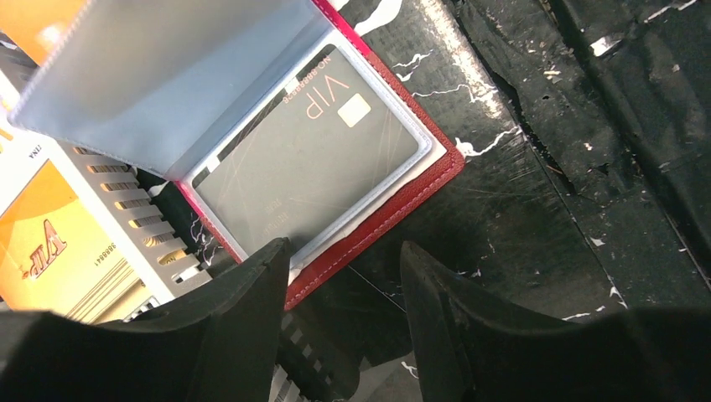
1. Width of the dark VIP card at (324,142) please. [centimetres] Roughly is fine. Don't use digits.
six centimetres
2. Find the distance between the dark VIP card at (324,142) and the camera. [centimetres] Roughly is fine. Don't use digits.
fourteen centimetres
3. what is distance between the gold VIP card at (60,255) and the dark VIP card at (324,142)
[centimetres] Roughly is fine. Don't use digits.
thirteen centimetres
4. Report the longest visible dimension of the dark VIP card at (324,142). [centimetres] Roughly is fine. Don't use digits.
nine centimetres
